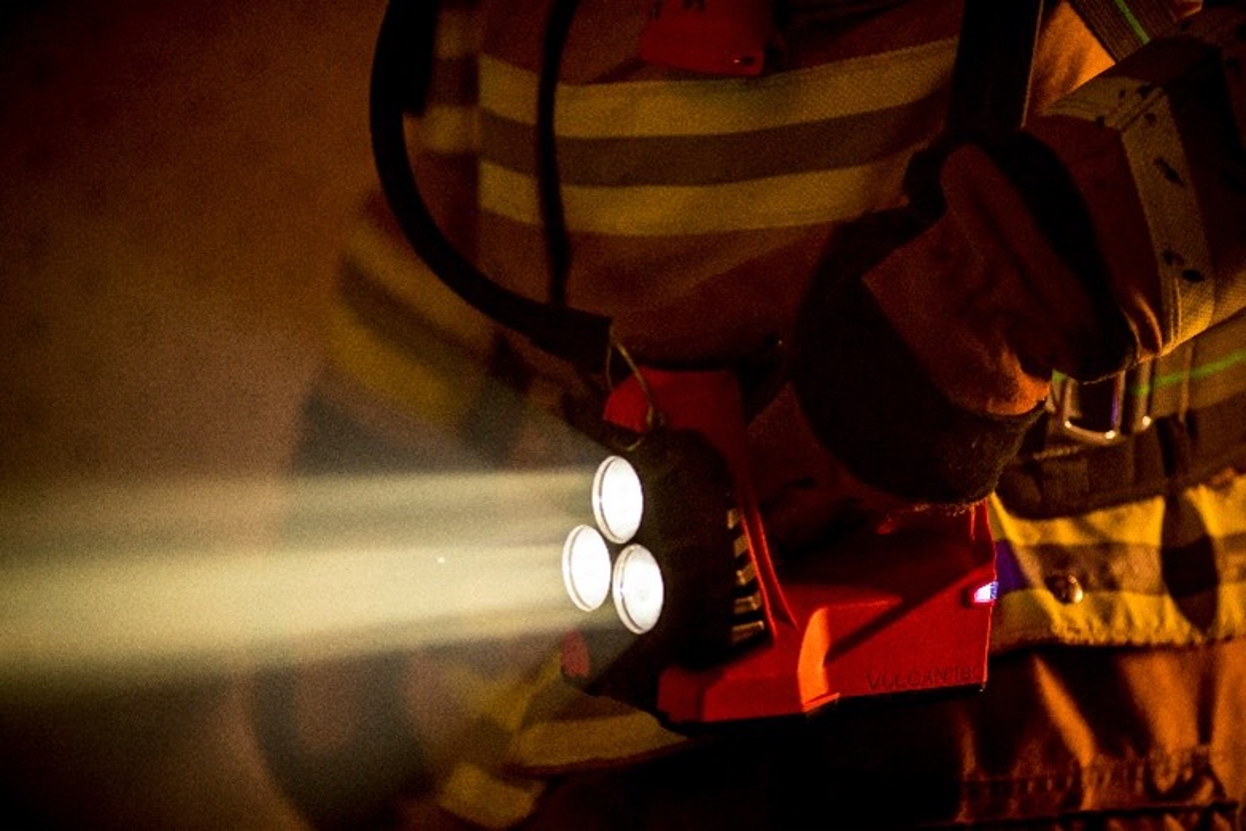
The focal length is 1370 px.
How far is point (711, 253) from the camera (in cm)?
67.3
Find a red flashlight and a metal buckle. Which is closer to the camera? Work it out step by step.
Red flashlight: at (754, 595), depth: about 52.5 cm
Metal buckle: at (1103, 407), depth: about 63.1 cm
Compare the depths: 52.5 < 63.1
Answer: red flashlight
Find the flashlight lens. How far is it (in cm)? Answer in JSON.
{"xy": [638, 588], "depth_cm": 53.9}
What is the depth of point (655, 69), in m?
0.668
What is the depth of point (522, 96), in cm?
70.7
